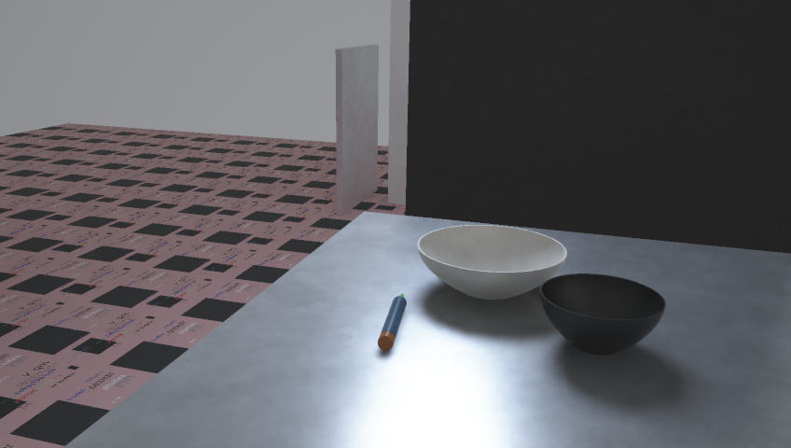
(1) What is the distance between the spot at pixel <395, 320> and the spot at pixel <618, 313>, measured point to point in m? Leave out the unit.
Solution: 0.21
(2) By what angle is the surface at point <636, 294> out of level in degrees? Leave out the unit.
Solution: 72
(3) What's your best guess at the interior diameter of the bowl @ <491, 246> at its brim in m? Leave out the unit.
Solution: 0.15
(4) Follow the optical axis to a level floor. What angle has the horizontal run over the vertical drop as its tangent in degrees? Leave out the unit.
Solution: 73
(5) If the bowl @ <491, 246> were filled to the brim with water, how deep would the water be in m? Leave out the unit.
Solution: 0.04
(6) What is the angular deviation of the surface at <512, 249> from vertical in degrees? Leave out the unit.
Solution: 43
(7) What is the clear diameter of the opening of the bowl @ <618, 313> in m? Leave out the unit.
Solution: 0.10
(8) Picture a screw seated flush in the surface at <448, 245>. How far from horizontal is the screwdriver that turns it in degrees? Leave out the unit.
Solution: 38
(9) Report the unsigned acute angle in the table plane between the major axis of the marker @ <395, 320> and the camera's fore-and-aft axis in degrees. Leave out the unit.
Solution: 8
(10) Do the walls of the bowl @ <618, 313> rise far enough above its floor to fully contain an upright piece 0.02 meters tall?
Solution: yep
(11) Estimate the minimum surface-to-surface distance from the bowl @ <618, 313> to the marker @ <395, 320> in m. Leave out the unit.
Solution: 0.13
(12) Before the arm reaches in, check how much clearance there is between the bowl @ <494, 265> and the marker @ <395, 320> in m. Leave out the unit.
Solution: 0.04
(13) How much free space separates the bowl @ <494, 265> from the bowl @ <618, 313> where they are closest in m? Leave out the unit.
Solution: 0.02
